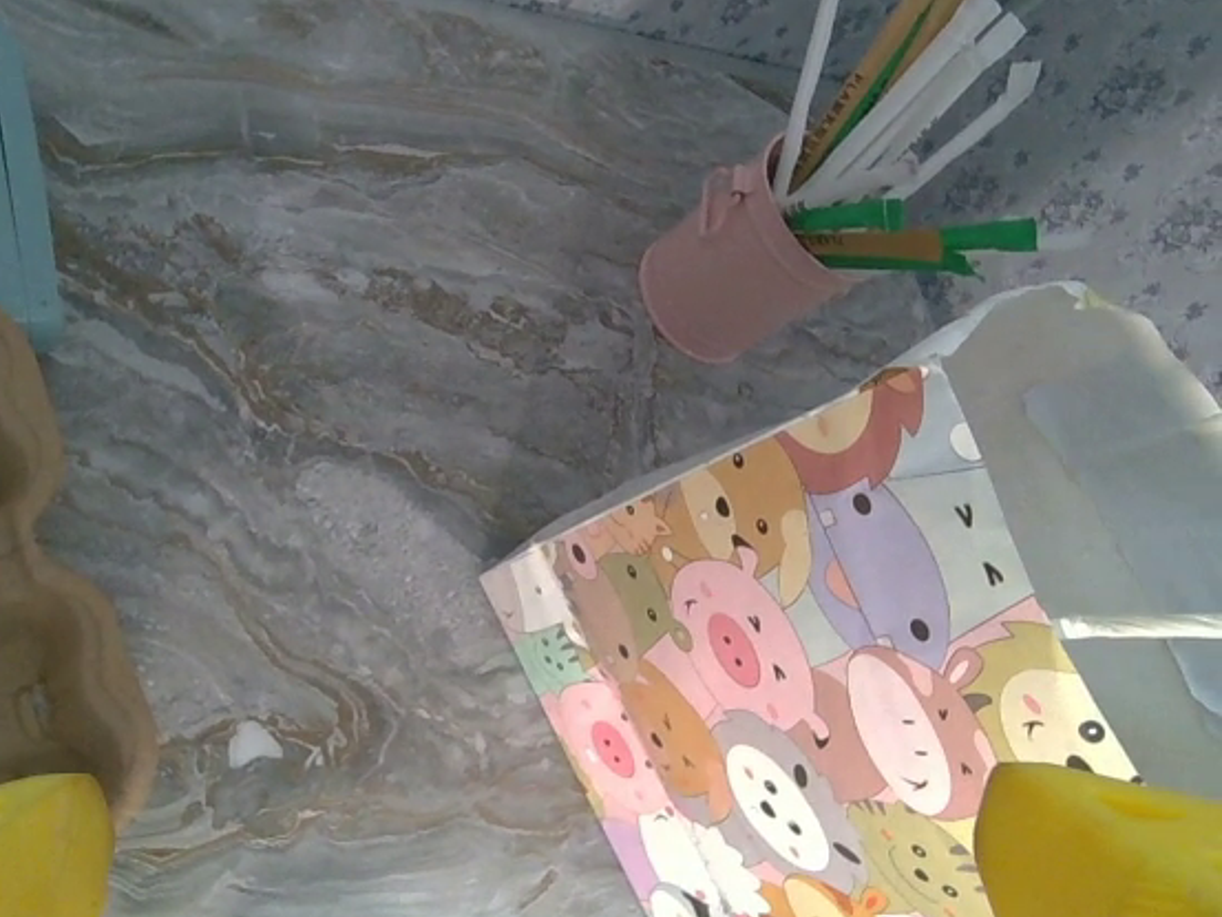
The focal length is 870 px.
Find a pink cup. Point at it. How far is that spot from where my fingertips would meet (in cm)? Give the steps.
Where the fingertips would meet: at (538, 818), depth ≈ 9.3 cm
Pink cup: at (728, 279), depth ≈ 49.7 cm
Ahead = object depth - fingertip depth = 49.7 - 9.3 = 40.4 cm
Right of the fingertips ≈ 11.5 cm
Down from the fingertips ≈ -15.7 cm
Total distance = √(ahead² + right² + down²) = √(40.4² + 11.5² + (-15.7)²) = 44.8 cm
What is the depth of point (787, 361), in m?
0.602
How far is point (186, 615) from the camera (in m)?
0.360
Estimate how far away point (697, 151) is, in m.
0.624
